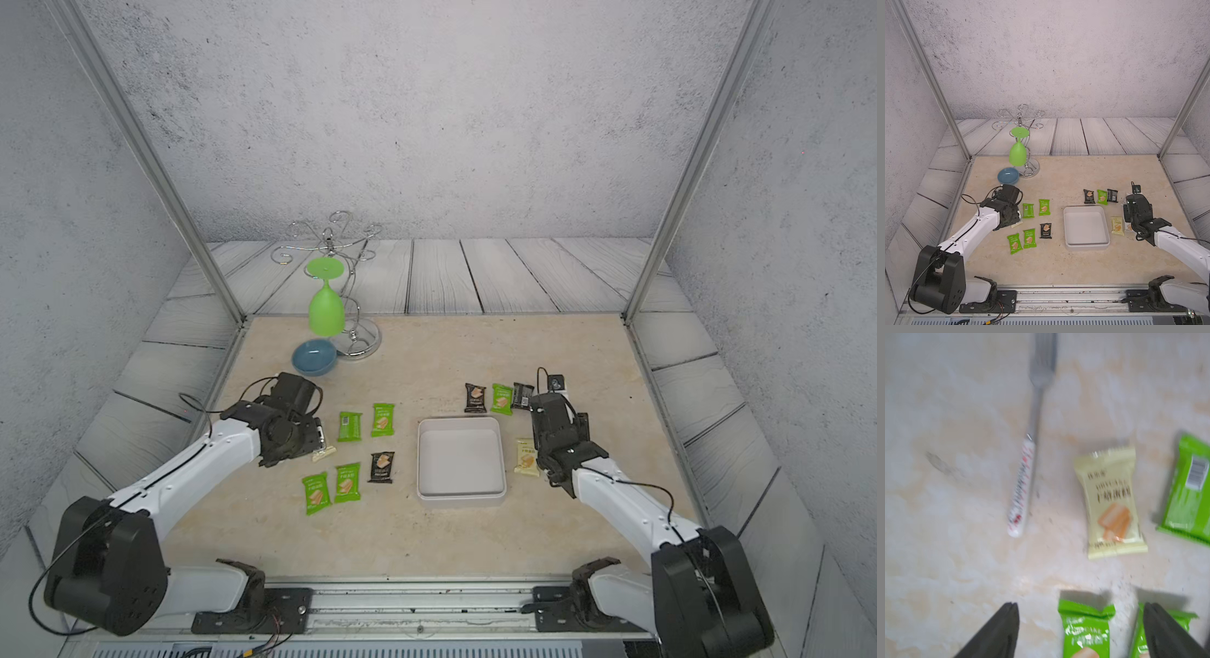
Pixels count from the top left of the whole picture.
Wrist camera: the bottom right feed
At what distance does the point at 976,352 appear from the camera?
17.6 cm

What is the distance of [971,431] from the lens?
179 mm

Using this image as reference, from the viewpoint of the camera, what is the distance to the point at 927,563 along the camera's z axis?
0.19 m

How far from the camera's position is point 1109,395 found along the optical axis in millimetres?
158

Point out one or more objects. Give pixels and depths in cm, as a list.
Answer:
- pale yellow packet [1113,502]: 15.0 cm
- fork [1032,431]: 17.0 cm

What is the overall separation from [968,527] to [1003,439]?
0.278 ft

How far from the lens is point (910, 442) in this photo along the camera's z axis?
18.9cm

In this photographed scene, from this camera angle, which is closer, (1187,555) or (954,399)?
(1187,555)

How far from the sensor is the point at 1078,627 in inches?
6.43

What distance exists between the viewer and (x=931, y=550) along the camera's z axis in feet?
0.62

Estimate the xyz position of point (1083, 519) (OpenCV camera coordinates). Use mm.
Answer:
(34, 22, 166)

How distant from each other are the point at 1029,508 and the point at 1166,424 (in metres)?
0.14

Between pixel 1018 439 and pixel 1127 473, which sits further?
pixel 1018 439

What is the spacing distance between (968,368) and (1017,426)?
0.07 metres

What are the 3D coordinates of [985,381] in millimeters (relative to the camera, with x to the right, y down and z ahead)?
(-54, -96, 175)

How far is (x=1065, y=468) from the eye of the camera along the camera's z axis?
0.17m

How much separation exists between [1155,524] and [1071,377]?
5.79 inches

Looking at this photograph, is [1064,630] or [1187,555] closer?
[1187,555]
